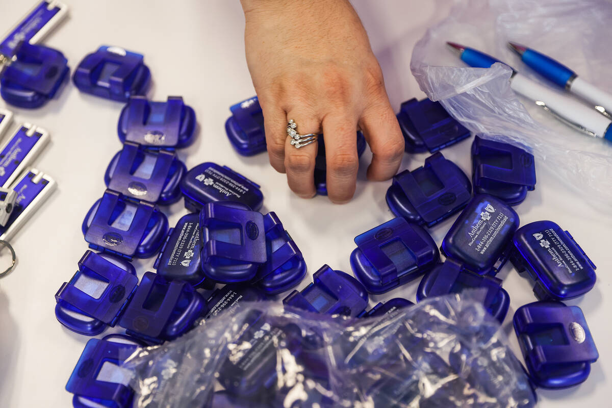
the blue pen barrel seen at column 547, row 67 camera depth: 49.2cm
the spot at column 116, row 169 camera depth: 48.2cm
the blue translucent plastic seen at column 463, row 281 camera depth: 44.0cm
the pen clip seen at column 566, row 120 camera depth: 48.3cm
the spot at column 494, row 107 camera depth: 47.6cm
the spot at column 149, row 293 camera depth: 44.1cm
